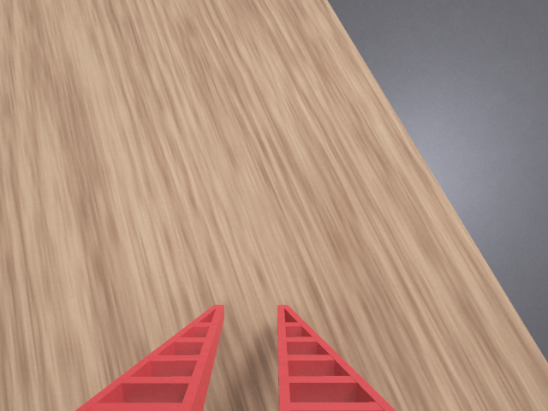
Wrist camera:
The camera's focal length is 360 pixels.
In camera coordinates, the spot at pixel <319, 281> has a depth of 16.5 cm.
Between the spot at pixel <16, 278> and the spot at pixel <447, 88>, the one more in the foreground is the spot at pixel <16, 278>.
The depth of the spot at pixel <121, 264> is 17.2 cm.
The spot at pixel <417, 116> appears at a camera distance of 103.9 cm.
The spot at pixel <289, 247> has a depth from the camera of 17.1 cm.
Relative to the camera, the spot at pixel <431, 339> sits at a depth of 15.5 cm.
